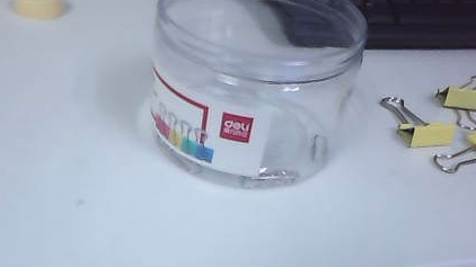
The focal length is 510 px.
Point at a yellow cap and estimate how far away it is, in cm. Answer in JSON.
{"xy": [37, 1], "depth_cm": 35.3}
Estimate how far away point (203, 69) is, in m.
0.214
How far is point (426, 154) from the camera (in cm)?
27.8
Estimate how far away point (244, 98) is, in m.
0.214
